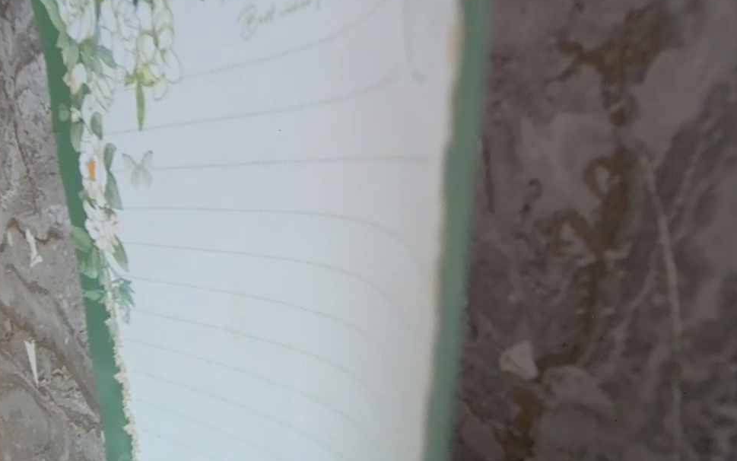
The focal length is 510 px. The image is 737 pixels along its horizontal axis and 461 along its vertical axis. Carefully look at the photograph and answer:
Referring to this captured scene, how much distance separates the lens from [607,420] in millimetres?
71

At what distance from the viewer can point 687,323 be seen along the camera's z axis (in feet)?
0.207

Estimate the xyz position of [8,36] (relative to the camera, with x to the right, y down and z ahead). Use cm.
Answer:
(-11.3, -5.7, 17.0)

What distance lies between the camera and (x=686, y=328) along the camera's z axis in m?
0.063

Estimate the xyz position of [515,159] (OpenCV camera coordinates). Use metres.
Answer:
(0.021, -0.009, 0.074)

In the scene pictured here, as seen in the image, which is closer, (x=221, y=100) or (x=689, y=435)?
(x=689, y=435)

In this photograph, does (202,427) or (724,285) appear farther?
(202,427)

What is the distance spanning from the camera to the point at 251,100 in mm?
106

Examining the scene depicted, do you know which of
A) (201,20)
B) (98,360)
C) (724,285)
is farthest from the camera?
(98,360)

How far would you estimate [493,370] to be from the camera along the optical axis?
0.266 ft

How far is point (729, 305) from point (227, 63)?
0.097 meters

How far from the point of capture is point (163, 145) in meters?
0.128

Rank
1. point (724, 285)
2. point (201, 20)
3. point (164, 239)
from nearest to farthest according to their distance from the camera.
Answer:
point (724, 285)
point (201, 20)
point (164, 239)

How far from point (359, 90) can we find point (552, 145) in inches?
1.37

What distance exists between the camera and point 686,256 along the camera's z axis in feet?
0.204

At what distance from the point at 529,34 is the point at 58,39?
13.8cm

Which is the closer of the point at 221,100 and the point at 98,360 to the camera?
the point at 221,100

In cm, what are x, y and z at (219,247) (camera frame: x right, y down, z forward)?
(-3.5, 0.4, 12.2)

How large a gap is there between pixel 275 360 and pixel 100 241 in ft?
0.252

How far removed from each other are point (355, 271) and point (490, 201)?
0.100 ft

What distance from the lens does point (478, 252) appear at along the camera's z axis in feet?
0.261

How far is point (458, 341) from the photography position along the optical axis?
8.4 cm

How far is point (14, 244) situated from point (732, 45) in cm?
22.6
